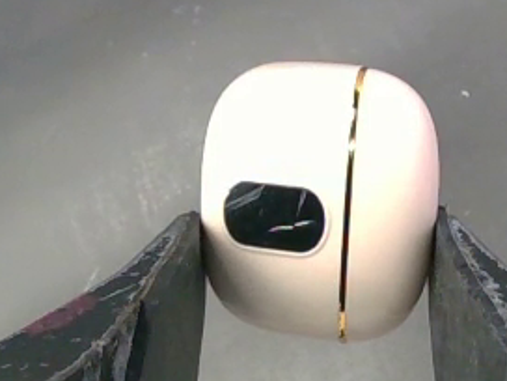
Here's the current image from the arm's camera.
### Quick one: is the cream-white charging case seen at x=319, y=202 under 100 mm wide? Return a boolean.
True

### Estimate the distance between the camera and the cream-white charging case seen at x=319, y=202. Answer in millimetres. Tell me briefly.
Around 127 mm.

